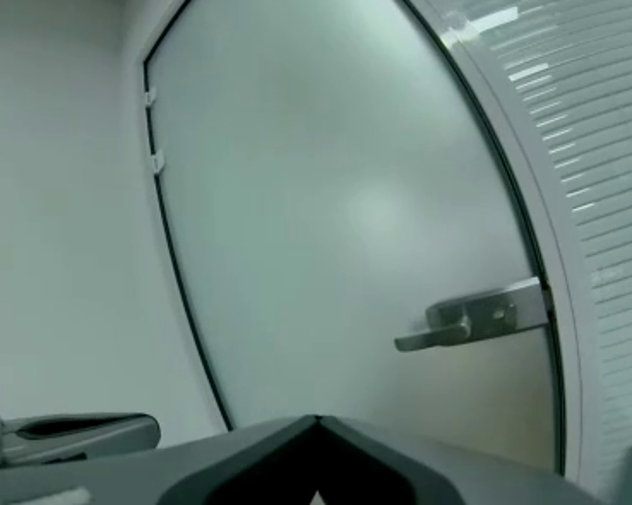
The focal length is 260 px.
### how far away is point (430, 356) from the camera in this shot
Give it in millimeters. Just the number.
373

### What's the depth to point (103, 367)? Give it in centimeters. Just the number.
65.7

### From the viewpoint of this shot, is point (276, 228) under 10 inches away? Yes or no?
No

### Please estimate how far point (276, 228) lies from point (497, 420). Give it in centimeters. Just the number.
54.2

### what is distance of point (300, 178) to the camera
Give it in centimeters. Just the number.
50.6

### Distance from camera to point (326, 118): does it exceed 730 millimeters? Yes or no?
No

